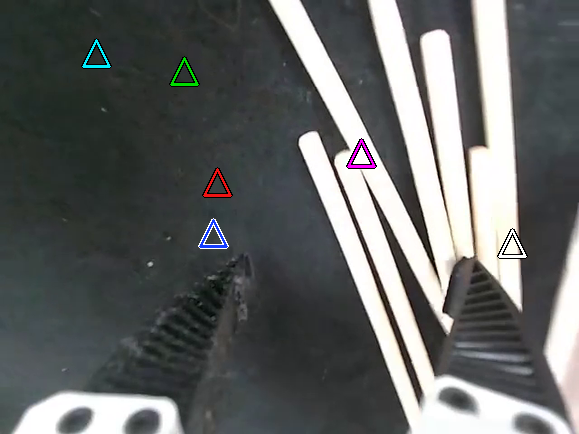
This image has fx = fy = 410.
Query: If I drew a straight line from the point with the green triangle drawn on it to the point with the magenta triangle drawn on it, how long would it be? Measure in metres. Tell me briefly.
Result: Around 0.05 m.
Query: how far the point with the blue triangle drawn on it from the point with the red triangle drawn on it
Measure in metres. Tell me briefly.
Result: It's about 0.02 m.
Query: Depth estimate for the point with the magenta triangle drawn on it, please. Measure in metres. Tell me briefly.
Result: 0.11 m from the camera.
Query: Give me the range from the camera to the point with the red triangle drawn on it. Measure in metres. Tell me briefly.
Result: The depth is 0.12 m.
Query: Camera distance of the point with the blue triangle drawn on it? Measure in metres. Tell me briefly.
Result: Looks like 0.13 m.
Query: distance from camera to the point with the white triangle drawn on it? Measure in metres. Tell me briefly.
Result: Its depth is about 0.12 m.
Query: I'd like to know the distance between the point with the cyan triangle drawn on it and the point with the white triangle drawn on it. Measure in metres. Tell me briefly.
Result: The distance is about 0.13 m.
